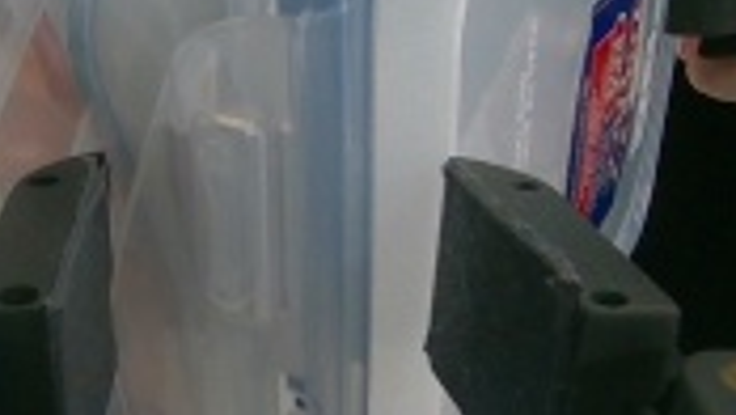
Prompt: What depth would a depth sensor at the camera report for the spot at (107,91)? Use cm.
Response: 12.6 centimeters.

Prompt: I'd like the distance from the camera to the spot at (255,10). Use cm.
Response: 10.3 centimeters.

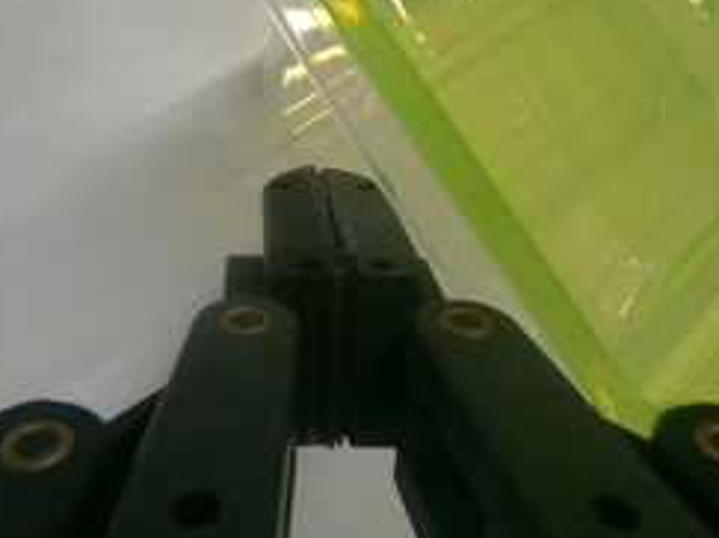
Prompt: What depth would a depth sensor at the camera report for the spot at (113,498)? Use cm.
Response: 6.1 centimeters.

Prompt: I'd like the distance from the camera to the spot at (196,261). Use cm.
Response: 11.9 centimeters.

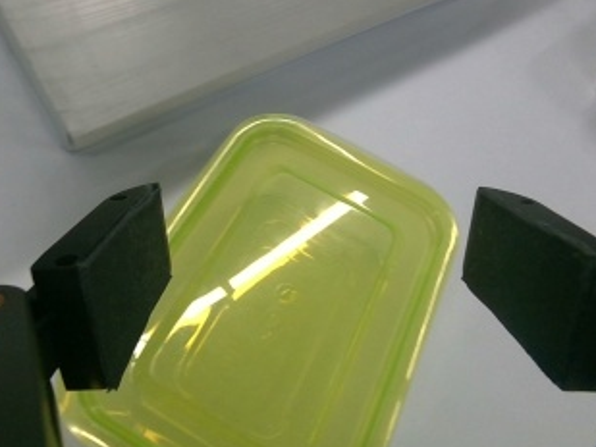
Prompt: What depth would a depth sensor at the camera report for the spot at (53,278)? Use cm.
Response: 7.0 centimeters.

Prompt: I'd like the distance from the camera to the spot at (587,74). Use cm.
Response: 32.4 centimeters.

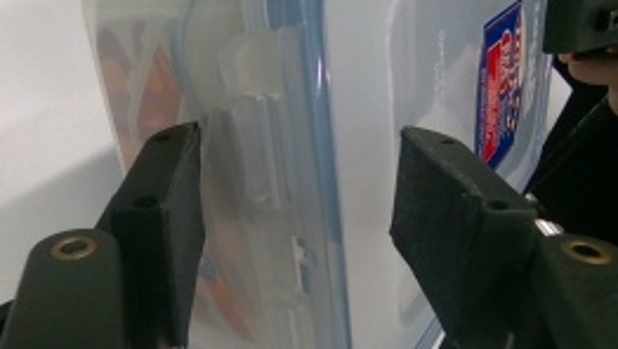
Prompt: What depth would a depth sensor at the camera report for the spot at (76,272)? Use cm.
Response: 6.7 centimeters.

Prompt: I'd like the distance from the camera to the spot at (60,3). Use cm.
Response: 19.0 centimeters.

